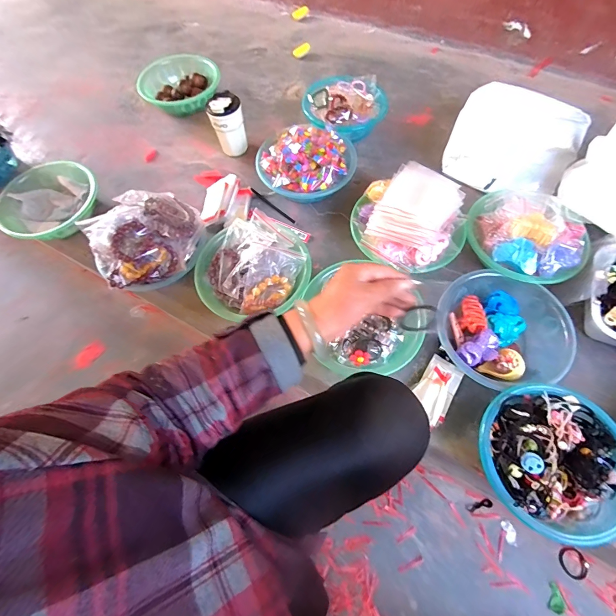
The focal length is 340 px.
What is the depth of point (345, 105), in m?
0.89
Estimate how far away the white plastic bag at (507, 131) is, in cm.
85.1
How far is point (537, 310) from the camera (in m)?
0.62
